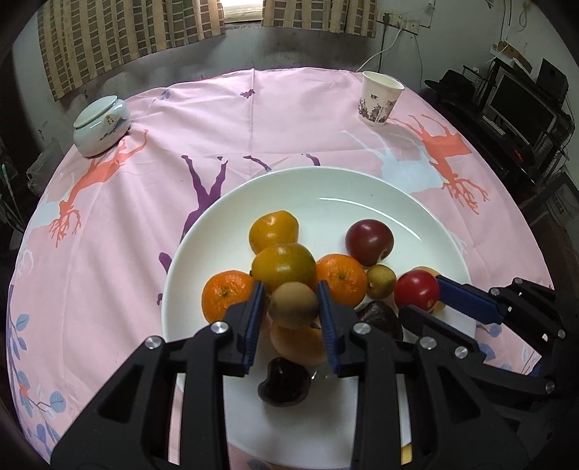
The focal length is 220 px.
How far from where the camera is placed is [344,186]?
21.5 centimetres

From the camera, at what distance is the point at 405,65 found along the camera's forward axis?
0.804m

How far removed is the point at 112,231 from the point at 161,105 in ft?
1.057

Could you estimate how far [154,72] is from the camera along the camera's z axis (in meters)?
0.675

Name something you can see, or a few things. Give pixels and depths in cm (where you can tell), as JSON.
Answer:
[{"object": "lidded ceramic jar", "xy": [101, 125]}, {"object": "green-orange citrus", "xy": [284, 266], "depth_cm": 13.4}, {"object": "white plate", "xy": [326, 195], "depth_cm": 21.6}, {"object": "paper cup", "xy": [380, 98], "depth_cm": 28.3}, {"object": "brown-yellow fruit", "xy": [293, 307], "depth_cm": 10.3}, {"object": "dark red plum", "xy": [369, 242], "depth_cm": 16.3}]

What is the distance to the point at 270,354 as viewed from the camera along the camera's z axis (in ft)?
0.481

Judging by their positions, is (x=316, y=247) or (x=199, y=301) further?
(x=316, y=247)

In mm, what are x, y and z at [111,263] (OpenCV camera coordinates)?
(-193, 36, 182)

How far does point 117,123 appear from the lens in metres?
0.288

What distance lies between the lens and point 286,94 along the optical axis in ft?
1.226

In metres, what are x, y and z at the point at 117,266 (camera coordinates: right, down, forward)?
(-0.182, 0.039, 0.180)

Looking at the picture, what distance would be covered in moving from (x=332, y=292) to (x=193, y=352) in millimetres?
102

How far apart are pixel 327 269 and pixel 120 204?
0.259 metres

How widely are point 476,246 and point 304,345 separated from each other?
0.794 ft

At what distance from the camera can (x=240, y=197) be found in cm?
19.3

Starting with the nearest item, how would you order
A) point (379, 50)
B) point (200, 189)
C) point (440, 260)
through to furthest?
point (440, 260)
point (200, 189)
point (379, 50)

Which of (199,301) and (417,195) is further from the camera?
(417,195)

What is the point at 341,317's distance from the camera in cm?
8.7
